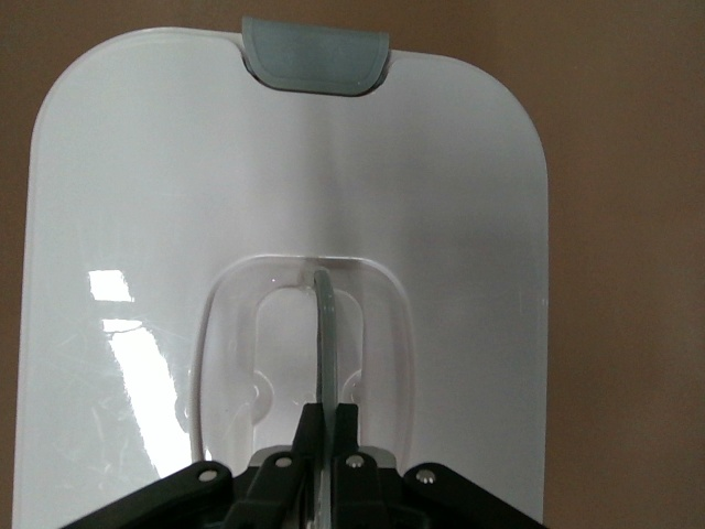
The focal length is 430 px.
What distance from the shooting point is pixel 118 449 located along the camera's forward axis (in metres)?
0.18

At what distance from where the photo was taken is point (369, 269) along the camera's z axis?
0.671 feet

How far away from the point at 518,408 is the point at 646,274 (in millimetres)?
239

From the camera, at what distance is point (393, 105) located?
206 mm

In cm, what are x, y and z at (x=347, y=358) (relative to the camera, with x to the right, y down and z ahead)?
(-0.4, 4.2, 19.9)

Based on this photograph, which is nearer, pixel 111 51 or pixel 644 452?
pixel 111 51

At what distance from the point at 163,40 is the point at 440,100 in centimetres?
13.2

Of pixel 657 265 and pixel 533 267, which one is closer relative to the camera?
pixel 533 267

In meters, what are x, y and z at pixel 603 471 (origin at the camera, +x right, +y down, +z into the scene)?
(0.213, 0.174, 0.365)

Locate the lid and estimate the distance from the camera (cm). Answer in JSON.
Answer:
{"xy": [441, 219], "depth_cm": 20.8}

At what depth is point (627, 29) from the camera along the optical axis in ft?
1.15

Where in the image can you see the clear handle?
[323, 331]

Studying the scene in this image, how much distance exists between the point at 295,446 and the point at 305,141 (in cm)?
13.4

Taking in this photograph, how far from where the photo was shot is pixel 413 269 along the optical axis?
20.7 centimetres

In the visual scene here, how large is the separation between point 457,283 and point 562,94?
0.24 meters

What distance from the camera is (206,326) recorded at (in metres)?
0.19

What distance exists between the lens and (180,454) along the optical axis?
0.19 metres

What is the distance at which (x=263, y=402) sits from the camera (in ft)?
0.63

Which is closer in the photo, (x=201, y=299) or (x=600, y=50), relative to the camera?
(x=201, y=299)
